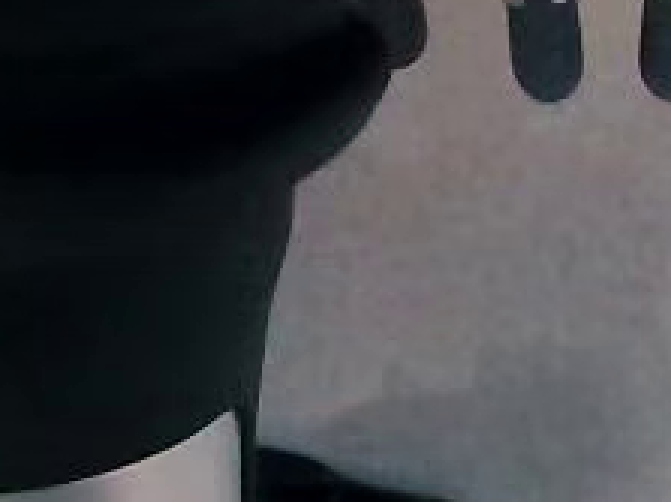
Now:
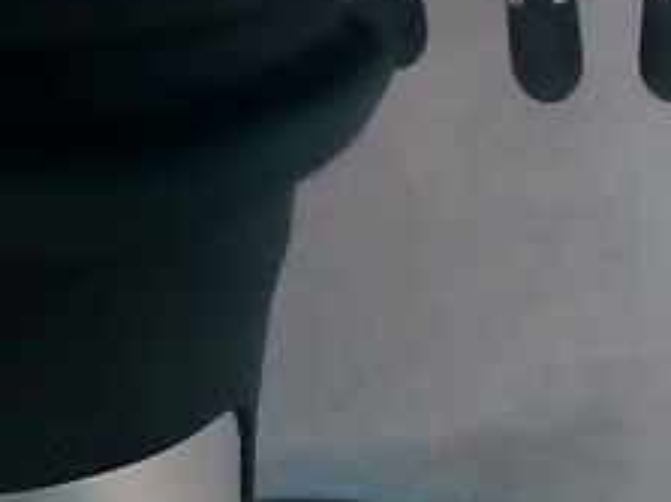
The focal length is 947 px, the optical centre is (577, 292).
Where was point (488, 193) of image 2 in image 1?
[526, 187]
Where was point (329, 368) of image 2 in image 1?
[320, 315]
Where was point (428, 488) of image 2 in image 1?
[386, 463]
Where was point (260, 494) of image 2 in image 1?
hidden
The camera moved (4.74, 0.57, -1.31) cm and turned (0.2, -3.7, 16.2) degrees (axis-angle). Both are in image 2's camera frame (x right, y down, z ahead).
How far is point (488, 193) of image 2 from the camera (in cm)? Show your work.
Match in image 1: (526, 187)
Lens distortion: small
With the camera's turn undone = (526, 187) rotated by (-0.2, 3.7, -16.2) degrees = (560, 200)
Shift in x = 560 - 488 = 72 px
Pixels from centre = 560 - 577 = -17 px
Depth = (focal length * move right - pixels from centre * move ahead) / shift = (947 * 4.74 - (-17) * (-1.31)) / 72 = (4488.78 - 22.27) / 72 = 4466.51 / 72 = 62.0 cm
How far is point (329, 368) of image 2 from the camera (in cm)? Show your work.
Match in image 1: (320, 315)
Lens distortion: small
With the camera's turn undone = (320, 315) rotated by (-0.2, 3.7, -16.2) degrees = (401, 379)
Shift in x = 401 - 329 = 72 px
Pixels from centre = 401 - 577 = -176 px
Depth = (focal length * move right - pixels from centre * move ahead) / shift = (947 * 4.74 - (-176) * (-1.31)) / 72 = (4488.78 - 230.56) / 72 = 4258.22 / 72 = 59.1 cm
